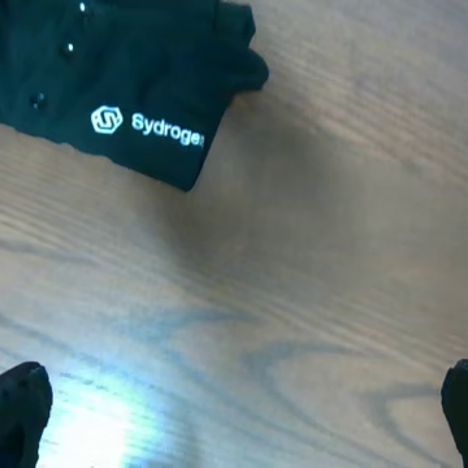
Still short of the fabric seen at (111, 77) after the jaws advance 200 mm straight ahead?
yes
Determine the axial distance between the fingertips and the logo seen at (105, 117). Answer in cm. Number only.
25.7
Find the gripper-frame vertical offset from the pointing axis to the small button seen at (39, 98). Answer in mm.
25 up
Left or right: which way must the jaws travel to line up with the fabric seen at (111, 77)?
left
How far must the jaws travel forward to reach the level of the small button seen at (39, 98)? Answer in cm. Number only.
25.7
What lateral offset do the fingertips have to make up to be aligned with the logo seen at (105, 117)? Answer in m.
0.109 left
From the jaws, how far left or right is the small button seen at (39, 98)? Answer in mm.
157 left
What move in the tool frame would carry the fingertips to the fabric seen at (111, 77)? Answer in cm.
10.8 left, 3.8 up, 28.0 forward
